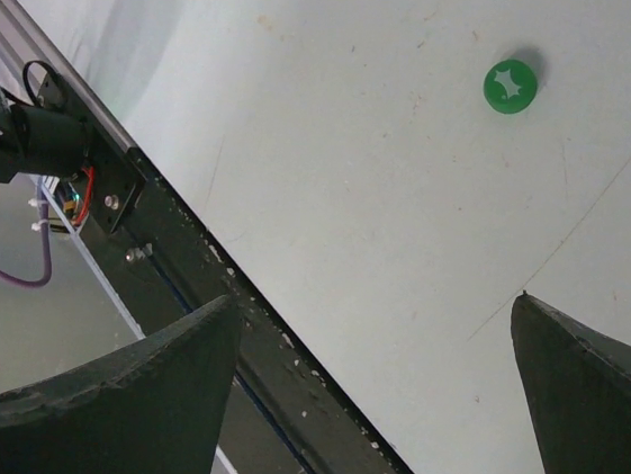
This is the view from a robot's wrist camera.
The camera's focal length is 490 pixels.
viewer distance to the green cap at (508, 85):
26.9 centimeters
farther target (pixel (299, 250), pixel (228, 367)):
pixel (299, 250)
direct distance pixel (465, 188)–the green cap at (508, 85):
6.6 centimeters
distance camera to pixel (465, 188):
29.7 centimeters
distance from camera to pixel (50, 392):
8.3 centimeters
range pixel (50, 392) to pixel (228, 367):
6.3 centimeters
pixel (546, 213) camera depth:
26.8 centimeters
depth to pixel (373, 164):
33.5 centimeters
